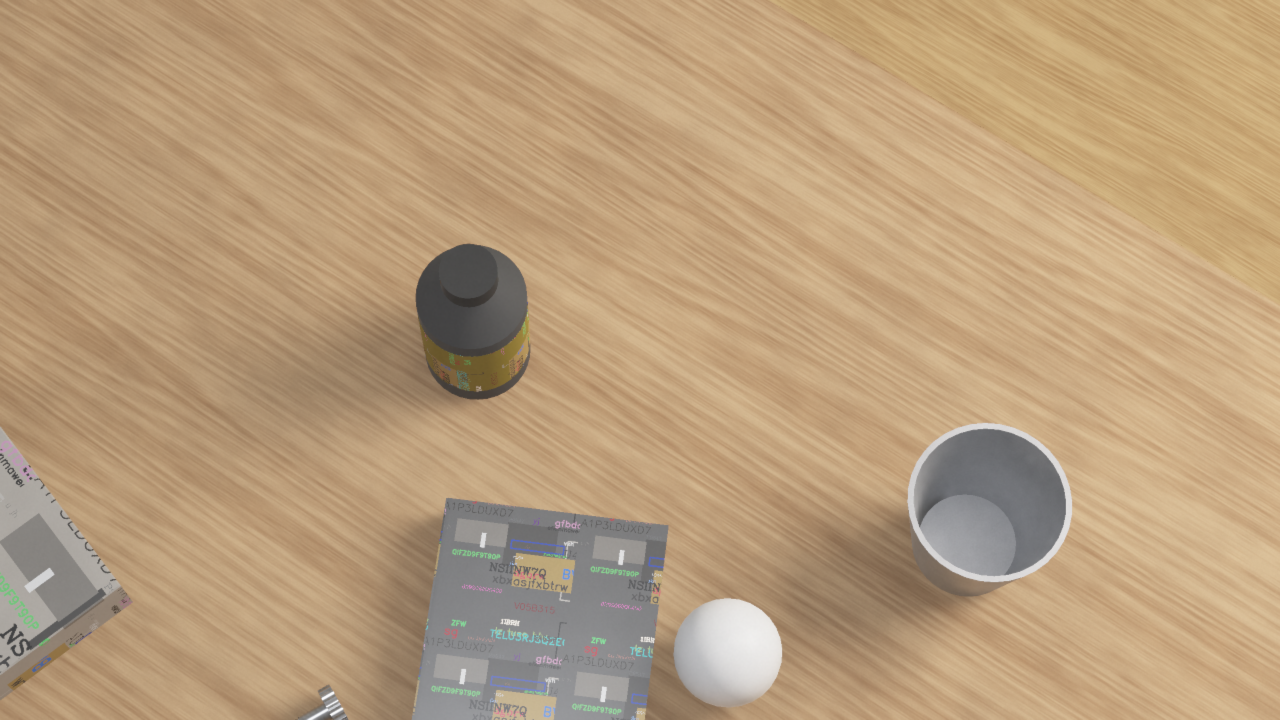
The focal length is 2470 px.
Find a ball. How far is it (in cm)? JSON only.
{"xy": [727, 652], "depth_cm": 126.6}
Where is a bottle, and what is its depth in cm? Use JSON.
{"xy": [474, 321], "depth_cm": 127.6}
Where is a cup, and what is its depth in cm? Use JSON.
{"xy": [986, 508], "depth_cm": 134.8}
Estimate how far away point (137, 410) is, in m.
1.36
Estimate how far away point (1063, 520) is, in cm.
126.6
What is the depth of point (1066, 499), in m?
1.27
